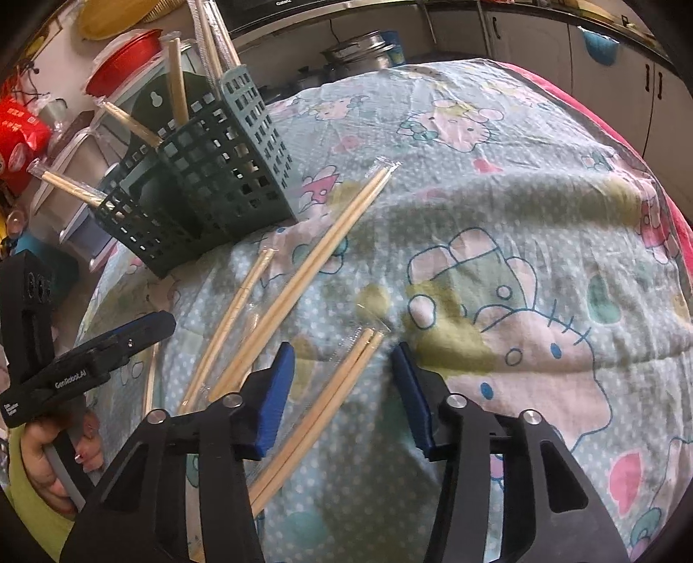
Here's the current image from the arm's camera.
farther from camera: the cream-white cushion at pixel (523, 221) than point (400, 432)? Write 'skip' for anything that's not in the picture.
skip
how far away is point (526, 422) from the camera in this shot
6.0 cm
